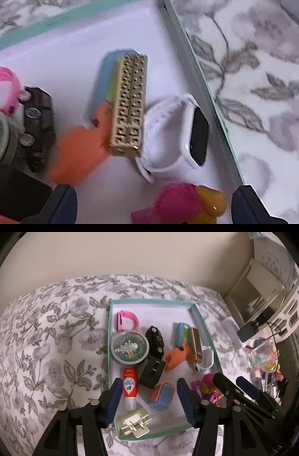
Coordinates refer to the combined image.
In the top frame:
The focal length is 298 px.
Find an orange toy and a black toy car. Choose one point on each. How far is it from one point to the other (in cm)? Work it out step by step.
Orange toy: at (81, 150), depth ≈ 21.0 cm
Black toy car: at (38, 128), depth ≈ 22.1 cm
Offset across the image ≈ 4.1 cm
Depth offset = 22.1 - 21.0 = 1.1 cm
Straight-line distance = √(offset across the image² + depth offset²) = √(4.1² + 1.1²) = 4.2 cm
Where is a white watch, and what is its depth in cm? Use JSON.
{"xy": [180, 140], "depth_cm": 18.6}
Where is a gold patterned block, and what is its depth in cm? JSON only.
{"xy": [129, 118], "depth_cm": 20.1}
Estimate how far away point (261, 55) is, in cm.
25.3
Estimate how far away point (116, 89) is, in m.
0.213
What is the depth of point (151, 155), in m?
0.207
